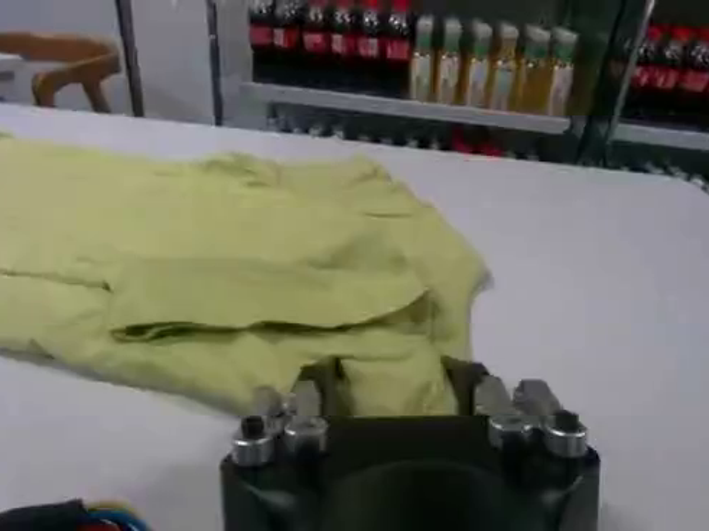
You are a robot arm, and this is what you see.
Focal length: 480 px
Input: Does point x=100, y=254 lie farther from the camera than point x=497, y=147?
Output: no
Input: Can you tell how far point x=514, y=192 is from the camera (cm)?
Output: 49.0 centimeters
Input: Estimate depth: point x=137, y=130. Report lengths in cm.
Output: 59.9 centimeters
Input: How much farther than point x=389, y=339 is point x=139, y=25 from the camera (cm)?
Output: 162.4 centimeters
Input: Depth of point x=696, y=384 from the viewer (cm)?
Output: 24.3 centimeters
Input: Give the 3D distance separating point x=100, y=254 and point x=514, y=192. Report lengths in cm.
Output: 37.9 centimeters
